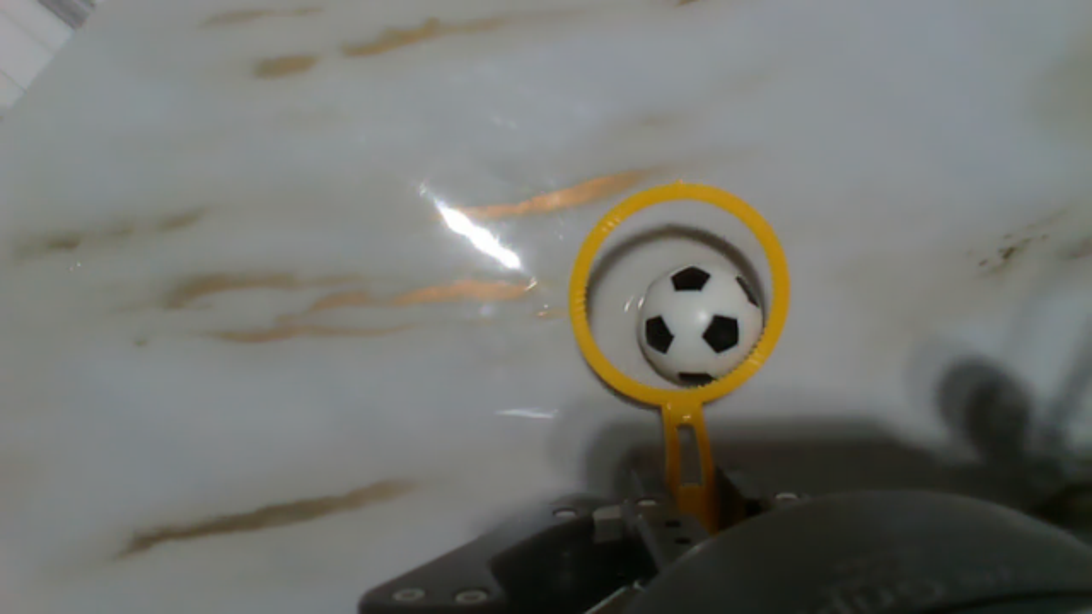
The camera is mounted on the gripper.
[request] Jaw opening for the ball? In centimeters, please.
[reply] 3.6
